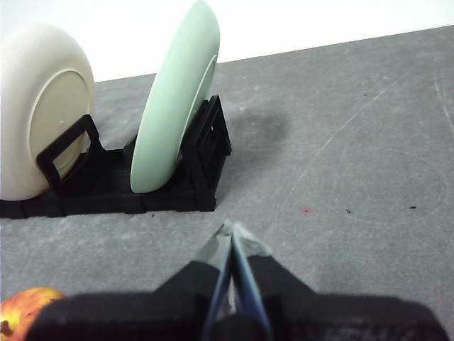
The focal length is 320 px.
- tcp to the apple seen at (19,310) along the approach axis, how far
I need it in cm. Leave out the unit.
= 3.1
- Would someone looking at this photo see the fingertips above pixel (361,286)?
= yes
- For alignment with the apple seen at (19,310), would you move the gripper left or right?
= left
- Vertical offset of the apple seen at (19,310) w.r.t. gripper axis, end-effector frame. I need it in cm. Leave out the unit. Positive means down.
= 7.4
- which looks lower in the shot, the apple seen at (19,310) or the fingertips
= the apple seen at (19,310)
